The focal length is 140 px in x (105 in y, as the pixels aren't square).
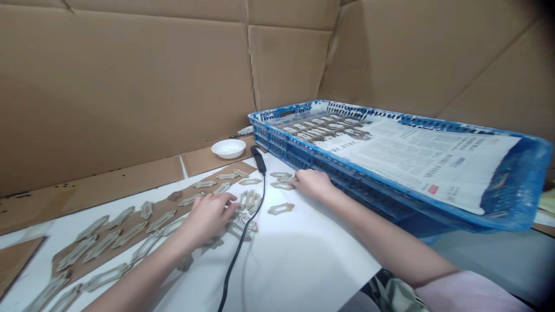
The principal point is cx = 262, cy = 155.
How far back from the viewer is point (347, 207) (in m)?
0.239

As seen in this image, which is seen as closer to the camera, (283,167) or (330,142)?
(330,142)

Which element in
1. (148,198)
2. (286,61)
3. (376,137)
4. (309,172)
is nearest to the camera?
(309,172)

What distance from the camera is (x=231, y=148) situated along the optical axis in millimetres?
468

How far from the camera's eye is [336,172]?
0.309 metres

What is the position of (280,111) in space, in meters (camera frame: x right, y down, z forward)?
(0.076, -0.253, 0.589)

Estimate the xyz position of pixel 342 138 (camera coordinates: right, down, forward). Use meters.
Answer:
(0.232, -0.066, 0.400)

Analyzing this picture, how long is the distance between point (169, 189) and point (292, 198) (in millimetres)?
330

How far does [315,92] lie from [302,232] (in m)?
0.740

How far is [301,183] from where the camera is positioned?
299 mm

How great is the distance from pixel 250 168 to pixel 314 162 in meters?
0.196

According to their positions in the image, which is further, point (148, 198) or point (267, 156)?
point (267, 156)

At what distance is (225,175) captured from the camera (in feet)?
1.331

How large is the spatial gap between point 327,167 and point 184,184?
1.262ft

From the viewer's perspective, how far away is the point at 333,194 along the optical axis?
0.839ft

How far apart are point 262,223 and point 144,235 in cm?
23.4

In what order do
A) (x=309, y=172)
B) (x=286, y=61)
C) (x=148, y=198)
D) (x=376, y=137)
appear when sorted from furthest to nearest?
(x=286, y=61)
(x=376, y=137)
(x=148, y=198)
(x=309, y=172)

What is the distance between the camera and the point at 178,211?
0.315 metres

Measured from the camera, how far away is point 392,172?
268 millimetres

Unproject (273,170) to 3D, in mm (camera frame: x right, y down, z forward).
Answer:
(31, 60, 423)

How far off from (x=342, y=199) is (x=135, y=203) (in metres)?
0.474

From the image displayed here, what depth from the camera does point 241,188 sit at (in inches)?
14.26
